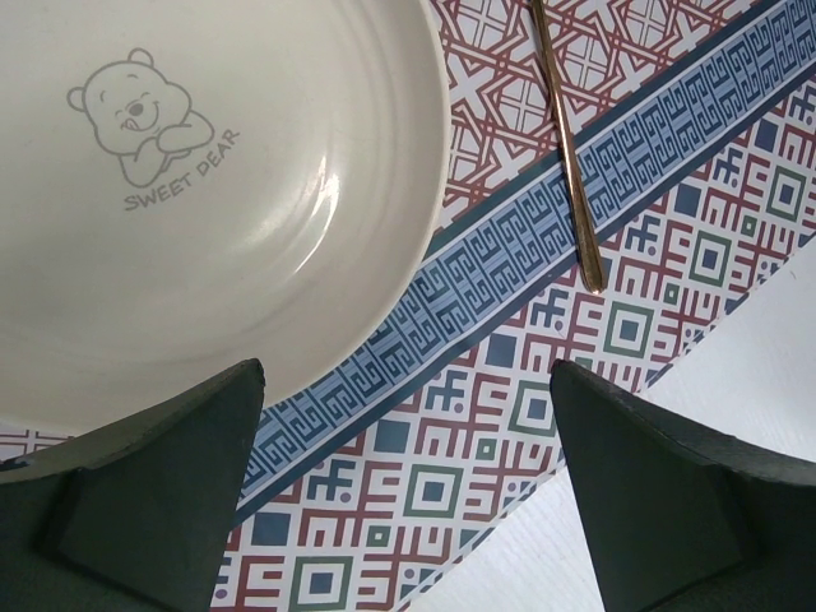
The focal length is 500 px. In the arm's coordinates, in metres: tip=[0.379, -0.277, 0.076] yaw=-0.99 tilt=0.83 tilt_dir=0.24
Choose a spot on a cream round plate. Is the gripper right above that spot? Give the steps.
Cream round plate: at (225, 168)
Going straight down, the gripper lands at: (355, 338)
Offset right in the picture: about -0.048 m
Offset up in the picture: about 0.065 m
Picture right, in the arm's axes = (cos(yaw), sin(yaw)) = (cos(-0.99), sin(-0.99)) = (0.549, -0.836)
Picture up, in the arm's axes = (-sin(yaw), cos(yaw)) = (0.836, 0.549)
Move = offset right * picture right + offset up * picture up = -0.048 * (0.549, -0.836) + 0.065 * (0.836, 0.549) = (0.028, 0.076) m
Goal = tip + move = (0.379, -0.277) + (0.028, 0.076) = (0.407, -0.201) m
Length of the move = sqrt(0.028^2 + 0.076^2) = 0.081 m
Lined up (within 0.02 m)? 0.081 >= 0.02, so no
